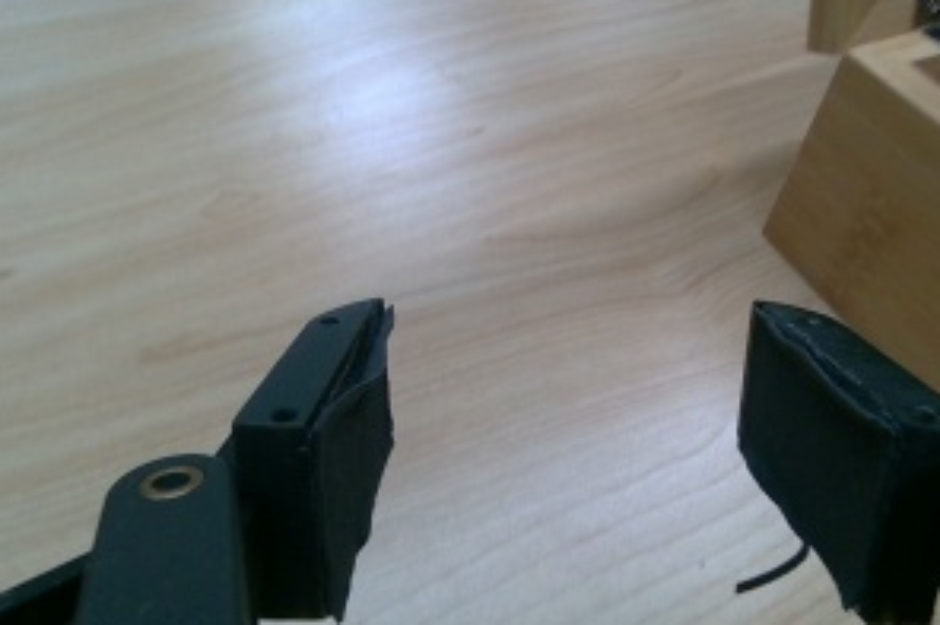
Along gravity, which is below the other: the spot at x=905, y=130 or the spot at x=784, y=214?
spot at x=784, y=214

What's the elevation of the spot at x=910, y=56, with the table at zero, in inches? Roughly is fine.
3

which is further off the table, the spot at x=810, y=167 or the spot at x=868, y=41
spot at x=868, y=41

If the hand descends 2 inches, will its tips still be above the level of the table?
Yes.

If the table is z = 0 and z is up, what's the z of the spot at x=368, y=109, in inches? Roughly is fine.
0

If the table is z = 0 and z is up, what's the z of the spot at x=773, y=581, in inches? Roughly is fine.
0

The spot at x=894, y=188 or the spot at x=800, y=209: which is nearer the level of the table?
spot at x=800, y=209

